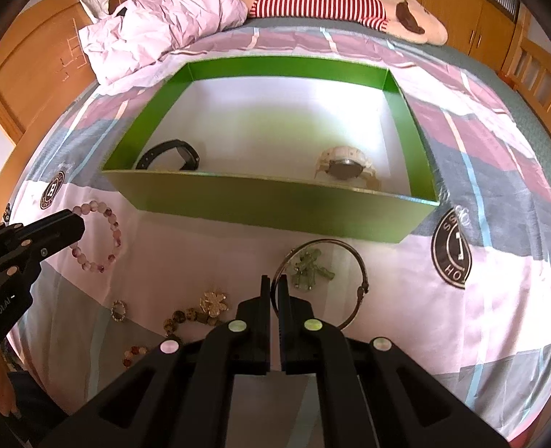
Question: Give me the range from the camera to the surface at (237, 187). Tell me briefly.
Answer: I'd estimate 6 in.

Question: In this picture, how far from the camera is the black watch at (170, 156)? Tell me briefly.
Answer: About 10 in.

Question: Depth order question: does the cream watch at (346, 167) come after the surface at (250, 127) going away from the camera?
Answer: no

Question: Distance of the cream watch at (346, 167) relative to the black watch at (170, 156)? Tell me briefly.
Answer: That's roughly 8 in.

